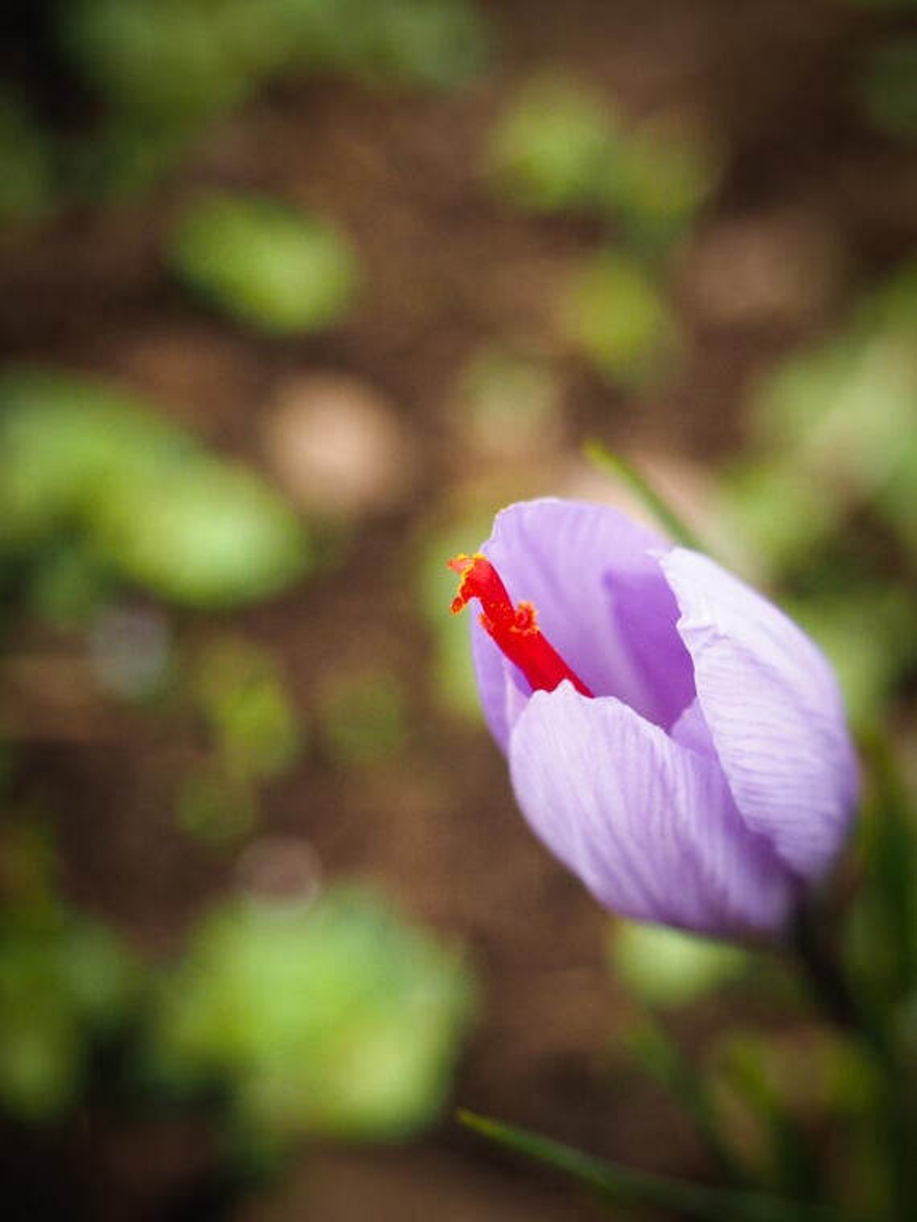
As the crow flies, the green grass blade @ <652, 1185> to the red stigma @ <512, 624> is 5.4 centimeters.
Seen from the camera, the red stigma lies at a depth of 14.0 centimeters.
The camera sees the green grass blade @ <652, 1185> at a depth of 16.3 centimeters.
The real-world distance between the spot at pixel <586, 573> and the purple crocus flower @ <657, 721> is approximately 1.3 centimeters.
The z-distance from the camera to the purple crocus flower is 15.1 centimeters.
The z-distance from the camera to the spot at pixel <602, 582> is 15.0 centimeters.
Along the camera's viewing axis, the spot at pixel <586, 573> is 14.9 centimeters out.
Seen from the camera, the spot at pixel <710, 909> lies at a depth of 15.3 centimeters.
